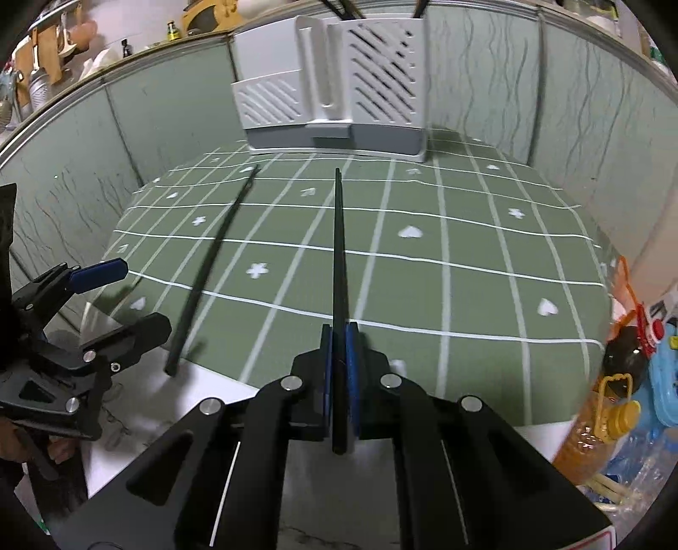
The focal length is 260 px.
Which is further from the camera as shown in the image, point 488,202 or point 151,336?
point 488,202

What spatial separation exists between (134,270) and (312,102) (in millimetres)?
260

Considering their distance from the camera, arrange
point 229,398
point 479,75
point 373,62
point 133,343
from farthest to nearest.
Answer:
point 479,75 → point 373,62 → point 229,398 → point 133,343

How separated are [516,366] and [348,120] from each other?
10.90 inches

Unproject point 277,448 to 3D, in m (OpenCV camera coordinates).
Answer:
(-0.015, 0.045, 0.053)

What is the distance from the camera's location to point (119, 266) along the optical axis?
15.9 cm

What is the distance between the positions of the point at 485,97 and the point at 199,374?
0.643 metres

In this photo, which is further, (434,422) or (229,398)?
(229,398)

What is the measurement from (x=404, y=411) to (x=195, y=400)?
0.359ft

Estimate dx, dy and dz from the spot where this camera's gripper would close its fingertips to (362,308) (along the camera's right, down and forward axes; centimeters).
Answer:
(1.3, -1.6, 1.3)

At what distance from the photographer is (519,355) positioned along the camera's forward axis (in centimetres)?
10.8

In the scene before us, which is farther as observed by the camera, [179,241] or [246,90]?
[246,90]

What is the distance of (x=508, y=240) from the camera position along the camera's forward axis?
166 millimetres

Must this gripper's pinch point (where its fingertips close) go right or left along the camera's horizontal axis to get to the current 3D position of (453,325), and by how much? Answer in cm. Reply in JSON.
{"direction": "right", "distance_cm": 6.2}

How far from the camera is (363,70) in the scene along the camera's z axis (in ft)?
0.665

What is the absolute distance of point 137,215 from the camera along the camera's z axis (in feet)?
0.872

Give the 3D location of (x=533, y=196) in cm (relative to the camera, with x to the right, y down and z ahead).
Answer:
(20.1, -7.5, 20.2)

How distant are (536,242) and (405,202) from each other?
0.378ft

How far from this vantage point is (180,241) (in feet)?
0.682

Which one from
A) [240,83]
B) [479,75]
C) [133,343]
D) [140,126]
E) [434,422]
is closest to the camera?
[434,422]

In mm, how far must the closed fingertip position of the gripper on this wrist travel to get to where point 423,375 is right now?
46

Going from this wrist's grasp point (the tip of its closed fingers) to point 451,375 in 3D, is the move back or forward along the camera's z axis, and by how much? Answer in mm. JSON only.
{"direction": "back", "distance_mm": 19}

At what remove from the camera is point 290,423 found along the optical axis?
0.217 ft

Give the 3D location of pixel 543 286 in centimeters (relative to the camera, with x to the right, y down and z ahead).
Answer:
(13.9, 1.0, 13.4)

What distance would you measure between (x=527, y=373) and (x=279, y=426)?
0.402 feet

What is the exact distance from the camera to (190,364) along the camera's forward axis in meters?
0.127

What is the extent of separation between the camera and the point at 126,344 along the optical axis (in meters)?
0.089
